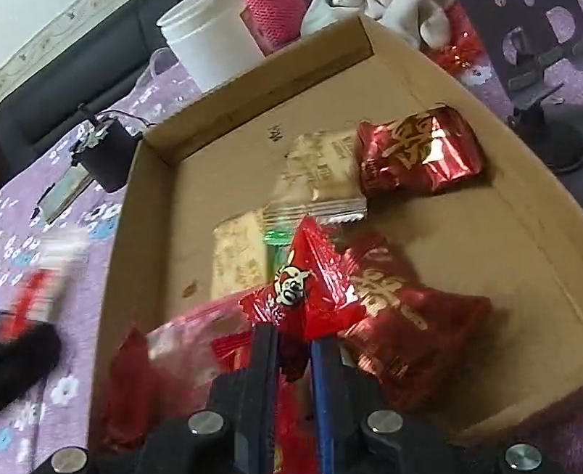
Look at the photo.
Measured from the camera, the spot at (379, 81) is 11.8 inches away.
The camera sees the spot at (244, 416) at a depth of 3.2 inches.
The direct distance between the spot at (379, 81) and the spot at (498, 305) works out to 7.8 inches.
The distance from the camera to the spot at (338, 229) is 8.0 inches.
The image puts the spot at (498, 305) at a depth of 6.2 inches.
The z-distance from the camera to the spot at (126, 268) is 10.1 inches.
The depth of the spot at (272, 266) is 8.4 inches.
